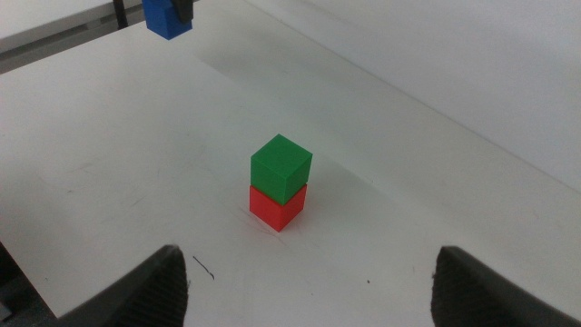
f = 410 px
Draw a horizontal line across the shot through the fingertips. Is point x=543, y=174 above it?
yes

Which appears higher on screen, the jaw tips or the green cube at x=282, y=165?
the green cube at x=282, y=165

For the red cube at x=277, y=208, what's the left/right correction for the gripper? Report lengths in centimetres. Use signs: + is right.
-2.1

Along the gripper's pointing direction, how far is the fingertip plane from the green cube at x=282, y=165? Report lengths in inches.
12.5

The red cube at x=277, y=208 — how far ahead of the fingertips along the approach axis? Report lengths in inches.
13.1

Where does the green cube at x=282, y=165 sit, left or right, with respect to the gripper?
left

